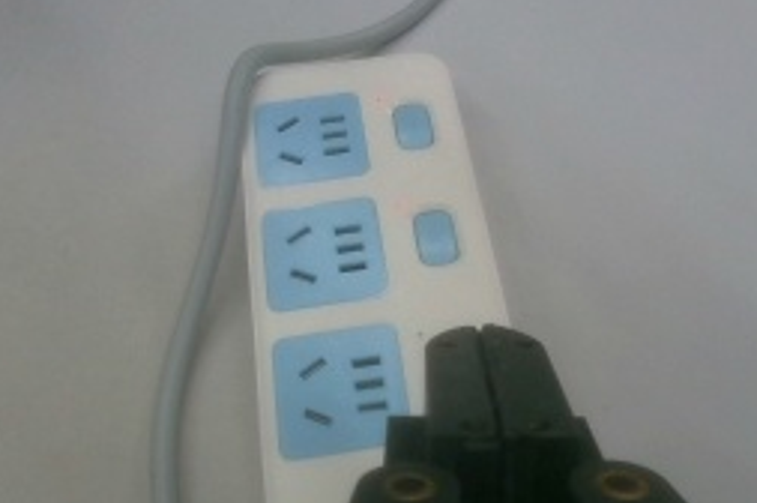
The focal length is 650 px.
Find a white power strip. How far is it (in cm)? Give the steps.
Location: (366, 229)
Edges: (255, 320), (503, 303)
Span in pixels = sqrt((503 - 255)^2 + (320 - 303)^2) = 249 px
Actual span: about 6.8 cm
Distance from the camera = focal length * actual span / span in pixels = 650 * 6.8 / 249 = 17.8 cm
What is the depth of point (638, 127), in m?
0.239
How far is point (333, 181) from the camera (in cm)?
19.6
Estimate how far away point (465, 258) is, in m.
0.185
